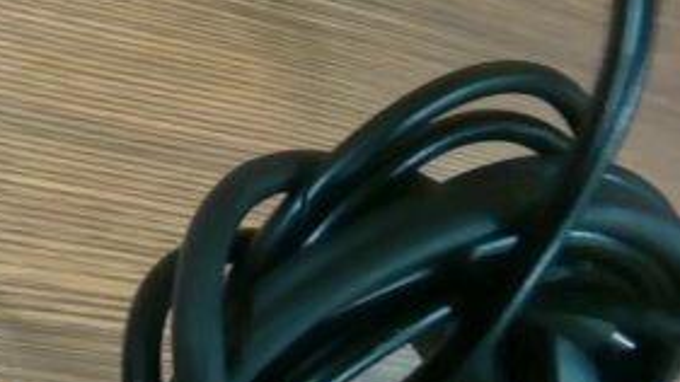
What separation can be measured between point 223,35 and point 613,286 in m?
0.154

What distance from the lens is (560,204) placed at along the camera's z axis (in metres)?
0.107

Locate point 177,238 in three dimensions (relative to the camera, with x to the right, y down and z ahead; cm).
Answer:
(-4.8, 1.4, 23.0)

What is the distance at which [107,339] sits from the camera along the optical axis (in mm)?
219

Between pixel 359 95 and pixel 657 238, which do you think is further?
pixel 359 95

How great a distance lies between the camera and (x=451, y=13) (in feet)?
0.901

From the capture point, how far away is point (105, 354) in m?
0.219

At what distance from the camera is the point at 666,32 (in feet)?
1.032

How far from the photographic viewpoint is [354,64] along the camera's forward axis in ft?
0.848

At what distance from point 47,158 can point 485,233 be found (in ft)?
0.492

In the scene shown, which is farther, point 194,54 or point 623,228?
point 194,54

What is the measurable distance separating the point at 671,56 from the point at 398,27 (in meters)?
0.110

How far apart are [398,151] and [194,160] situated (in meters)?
0.138

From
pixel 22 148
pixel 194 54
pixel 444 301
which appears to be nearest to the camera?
pixel 444 301

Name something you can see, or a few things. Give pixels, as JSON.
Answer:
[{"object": "cables", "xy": [465, 274]}]

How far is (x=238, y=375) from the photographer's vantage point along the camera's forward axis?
0.090 metres

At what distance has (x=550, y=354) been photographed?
0.119 metres

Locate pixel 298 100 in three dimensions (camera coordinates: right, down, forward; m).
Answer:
(-0.014, -0.028, 0.249)
